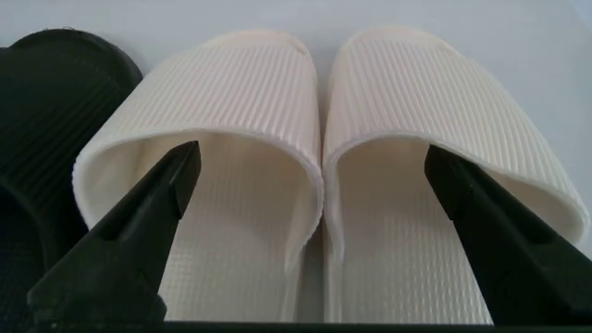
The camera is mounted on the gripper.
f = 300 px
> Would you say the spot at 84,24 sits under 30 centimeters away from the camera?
yes
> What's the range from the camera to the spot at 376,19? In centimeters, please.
approximately 24.8 centimeters
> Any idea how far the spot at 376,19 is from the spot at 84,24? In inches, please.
approximately 9.0 inches
